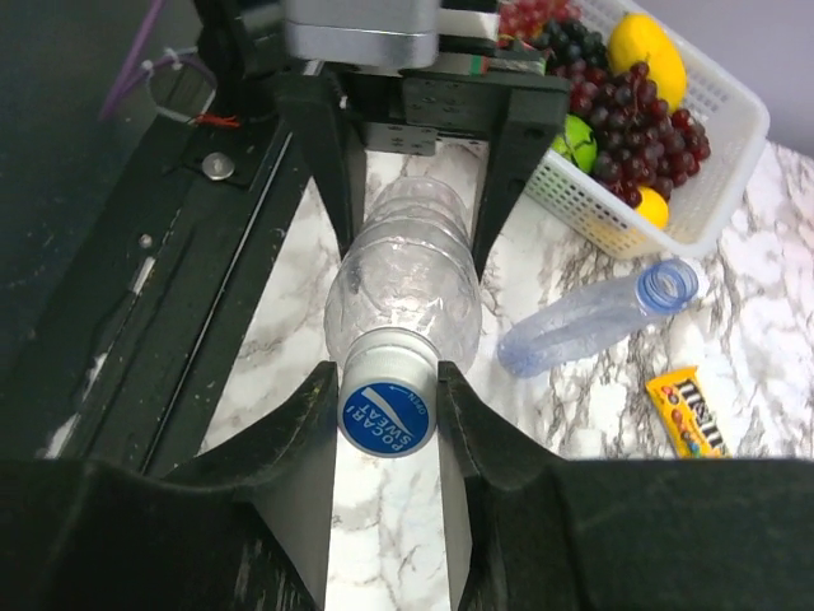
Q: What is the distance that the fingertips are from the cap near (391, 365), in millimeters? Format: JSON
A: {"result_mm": 10}
